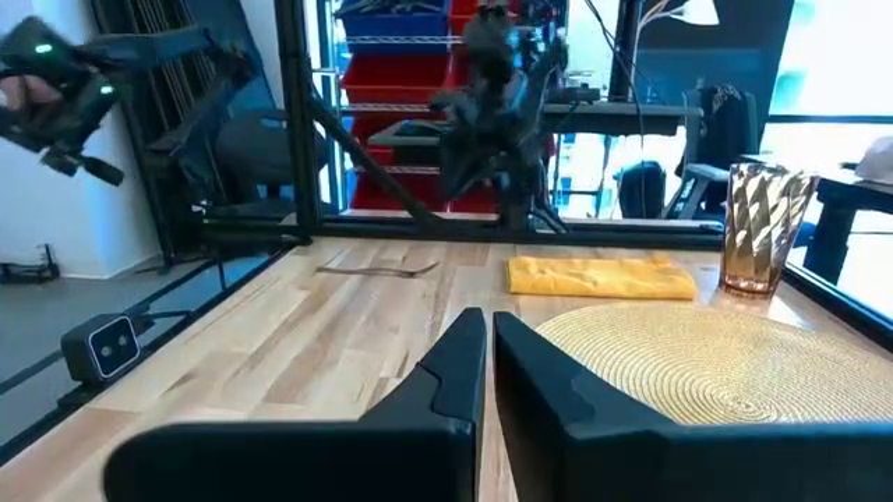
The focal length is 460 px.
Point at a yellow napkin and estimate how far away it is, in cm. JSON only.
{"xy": [649, 279], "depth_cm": 57.8}
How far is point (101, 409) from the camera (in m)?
0.362
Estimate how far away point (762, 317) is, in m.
0.505
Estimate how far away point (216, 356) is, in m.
0.439
